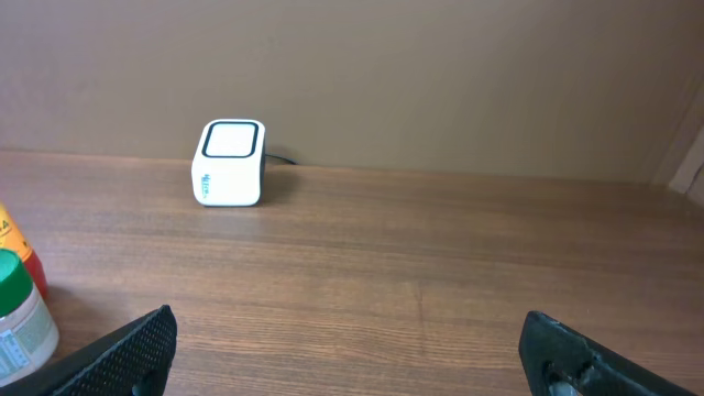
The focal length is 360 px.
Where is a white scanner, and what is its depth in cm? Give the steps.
Position in the image: (228, 160)
Edges: (193, 162), (263, 162)
Apparent span = 263 - 193 = 70 px
True span ≈ 9.3 cm
Distance = focal length × true span / apparent span = 360 × 9.3 / 70 = 47.8 cm
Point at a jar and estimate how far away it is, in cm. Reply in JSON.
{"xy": [28, 326], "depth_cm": 23.7}
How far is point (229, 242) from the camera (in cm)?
42.2
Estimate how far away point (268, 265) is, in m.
0.388
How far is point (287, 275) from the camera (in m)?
0.374
